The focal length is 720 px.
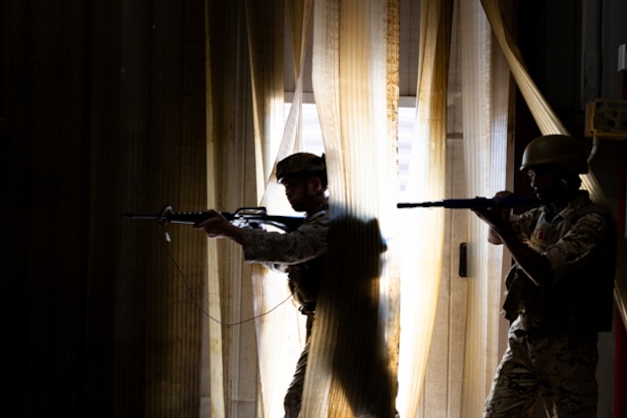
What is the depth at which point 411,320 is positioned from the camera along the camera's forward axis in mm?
3631

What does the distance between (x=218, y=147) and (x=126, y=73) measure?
61 cm

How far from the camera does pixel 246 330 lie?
3689mm

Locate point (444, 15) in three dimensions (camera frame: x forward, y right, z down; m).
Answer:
(3.80, 0.66, -0.98)

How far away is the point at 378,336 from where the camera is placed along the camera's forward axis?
3.33 m

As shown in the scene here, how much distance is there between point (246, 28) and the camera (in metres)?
3.71

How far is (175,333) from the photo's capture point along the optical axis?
3.56m

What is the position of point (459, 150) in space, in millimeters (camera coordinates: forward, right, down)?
(3923, 771, -306)

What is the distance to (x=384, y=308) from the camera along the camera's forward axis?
3367mm

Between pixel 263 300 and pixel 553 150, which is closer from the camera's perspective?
pixel 553 150

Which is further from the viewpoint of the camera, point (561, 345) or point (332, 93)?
point (332, 93)

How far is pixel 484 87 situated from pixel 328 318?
4.81ft

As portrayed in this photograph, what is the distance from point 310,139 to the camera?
3.84 m

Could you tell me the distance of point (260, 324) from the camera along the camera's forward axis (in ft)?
11.4

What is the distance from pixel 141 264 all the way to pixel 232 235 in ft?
2.44

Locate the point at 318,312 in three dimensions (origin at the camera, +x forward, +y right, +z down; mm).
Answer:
(3277, 21, 474)

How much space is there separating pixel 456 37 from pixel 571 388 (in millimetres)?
1966

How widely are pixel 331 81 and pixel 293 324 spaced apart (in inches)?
47.1

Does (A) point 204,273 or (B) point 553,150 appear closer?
(B) point 553,150

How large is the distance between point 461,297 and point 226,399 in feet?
4.42

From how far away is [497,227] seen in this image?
9.19ft
